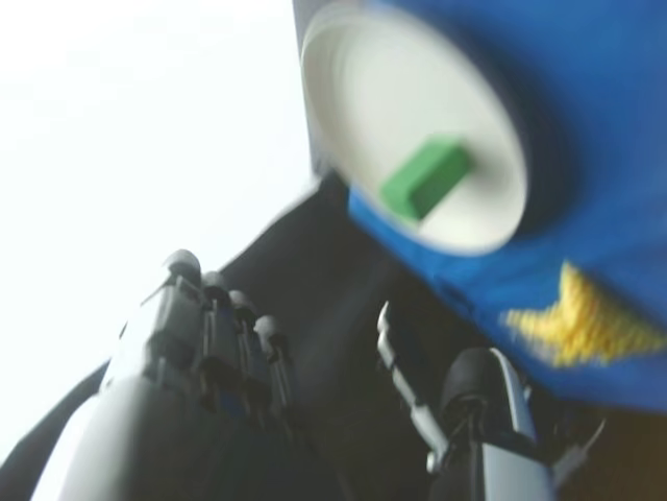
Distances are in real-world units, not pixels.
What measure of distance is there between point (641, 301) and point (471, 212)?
0.382ft

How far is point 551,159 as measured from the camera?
6.73 inches

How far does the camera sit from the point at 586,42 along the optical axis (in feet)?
0.40

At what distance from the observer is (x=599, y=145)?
14.7 cm

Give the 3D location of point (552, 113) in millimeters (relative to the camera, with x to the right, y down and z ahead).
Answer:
(92, -74, 152)

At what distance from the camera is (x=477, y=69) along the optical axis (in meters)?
0.16

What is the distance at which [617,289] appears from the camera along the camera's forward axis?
20.4cm

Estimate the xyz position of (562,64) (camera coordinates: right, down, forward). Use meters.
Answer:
(0.085, -0.085, 0.133)

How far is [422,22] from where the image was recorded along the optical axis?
0.544 ft

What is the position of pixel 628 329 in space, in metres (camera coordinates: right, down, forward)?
(0.179, 0.028, 0.217)

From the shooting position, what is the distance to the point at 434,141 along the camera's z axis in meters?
0.23

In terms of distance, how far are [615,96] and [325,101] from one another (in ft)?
0.63

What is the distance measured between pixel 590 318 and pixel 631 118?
0.452ft

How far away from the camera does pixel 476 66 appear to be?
160 millimetres

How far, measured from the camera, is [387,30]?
0.623ft
